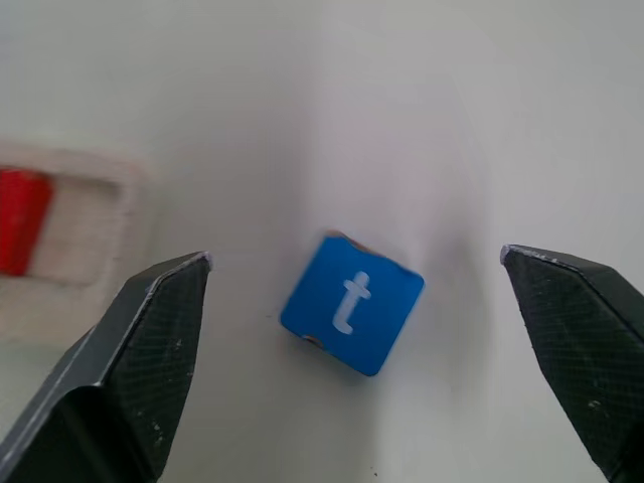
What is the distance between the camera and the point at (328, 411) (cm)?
11.0 cm.
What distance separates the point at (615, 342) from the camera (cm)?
6.4 cm.
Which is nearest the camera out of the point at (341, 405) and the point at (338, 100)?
The point at (341, 405).
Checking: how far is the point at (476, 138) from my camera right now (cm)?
12.8 cm.
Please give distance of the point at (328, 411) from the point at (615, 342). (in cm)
7.2 cm.
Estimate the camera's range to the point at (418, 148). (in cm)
12.7 cm.
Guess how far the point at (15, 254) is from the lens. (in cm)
11.3 cm.
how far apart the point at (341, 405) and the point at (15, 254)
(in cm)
10.3 cm.
